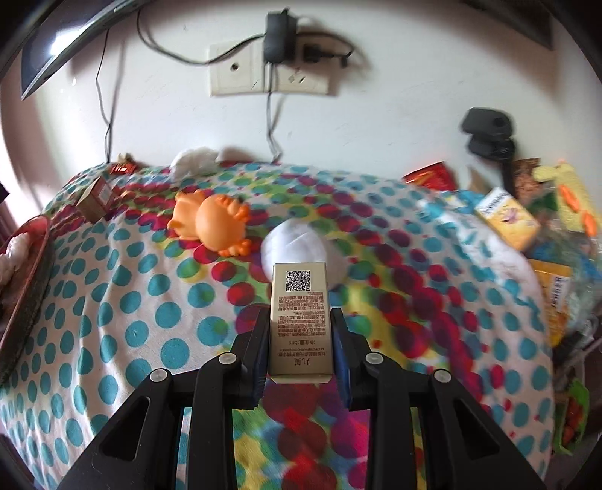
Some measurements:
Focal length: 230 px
If I tell someone to run a cable straight from the camera to one object, which needs less cable, the white wad or the white rolled sock @ (297, 245)? the white rolled sock
In a mirror-image copy of the picture, is the white wad farther right than the white rolled sock @ (297, 245)? yes
If the photo were rotated 180 degrees, which side of the white rolled sock @ (297, 245) would the white wad be on, right or left? right
Suppose a sound pulse were emitted from the camera. Which would it hit later, the orange toy or the white wad? the white wad
